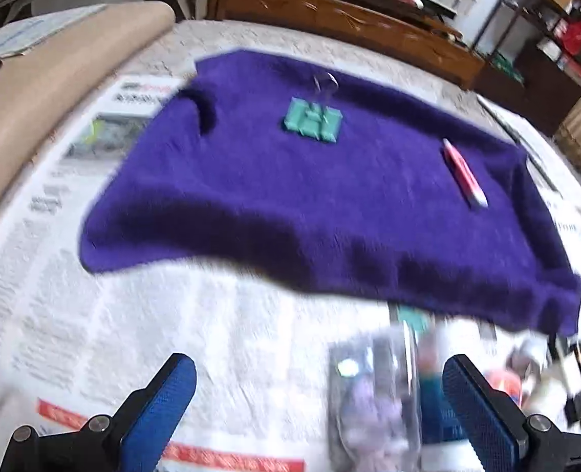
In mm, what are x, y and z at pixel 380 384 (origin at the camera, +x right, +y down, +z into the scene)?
(37, 61, 116)

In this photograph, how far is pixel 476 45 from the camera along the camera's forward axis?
1.799 metres

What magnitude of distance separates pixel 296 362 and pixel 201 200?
0.089m

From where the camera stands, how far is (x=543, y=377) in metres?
0.151

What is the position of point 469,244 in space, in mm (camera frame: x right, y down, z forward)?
(136, 4, 213)

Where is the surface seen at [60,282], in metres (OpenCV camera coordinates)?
(-0.128, 0.021, 0.138)

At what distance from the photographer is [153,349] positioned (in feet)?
0.429

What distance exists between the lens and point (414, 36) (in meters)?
1.594

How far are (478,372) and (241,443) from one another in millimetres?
101

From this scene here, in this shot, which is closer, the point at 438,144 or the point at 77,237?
the point at 77,237

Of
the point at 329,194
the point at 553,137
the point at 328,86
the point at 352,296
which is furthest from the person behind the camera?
the point at 553,137

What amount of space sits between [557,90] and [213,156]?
9.348 feet

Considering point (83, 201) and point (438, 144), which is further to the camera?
point (438, 144)

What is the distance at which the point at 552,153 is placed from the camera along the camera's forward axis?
46.1 cm

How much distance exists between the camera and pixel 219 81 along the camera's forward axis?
21.5 cm

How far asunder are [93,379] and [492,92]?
2615 millimetres

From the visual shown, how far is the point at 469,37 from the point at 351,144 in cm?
248.4

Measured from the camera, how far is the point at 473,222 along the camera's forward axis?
0.231 meters

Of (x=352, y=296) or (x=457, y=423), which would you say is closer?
(x=457, y=423)

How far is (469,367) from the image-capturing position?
0.085 meters

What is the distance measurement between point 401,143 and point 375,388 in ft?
0.749

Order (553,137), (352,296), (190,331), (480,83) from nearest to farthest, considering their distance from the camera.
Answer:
(190,331)
(352,296)
(480,83)
(553,137)

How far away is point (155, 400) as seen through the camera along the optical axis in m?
0.077
